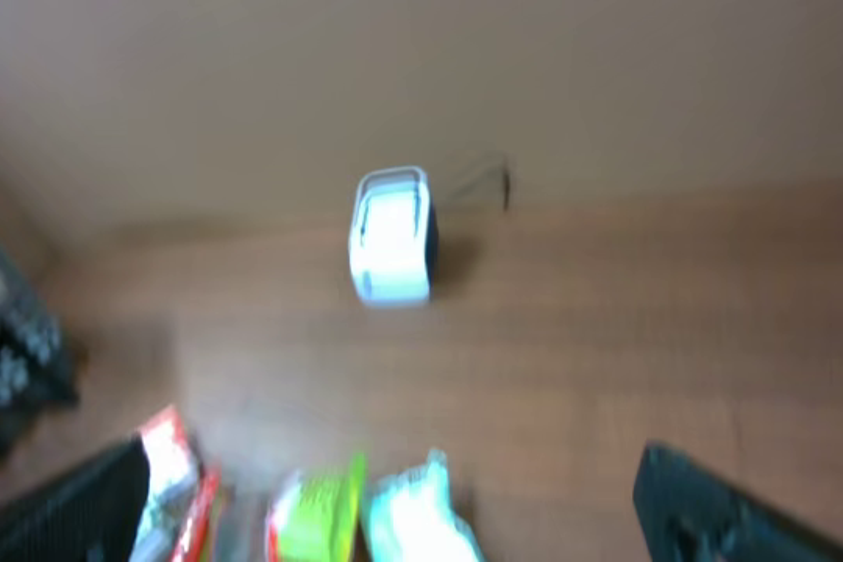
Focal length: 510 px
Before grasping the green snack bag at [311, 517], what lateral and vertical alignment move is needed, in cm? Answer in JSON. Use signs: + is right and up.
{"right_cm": -5.9, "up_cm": -23.7}
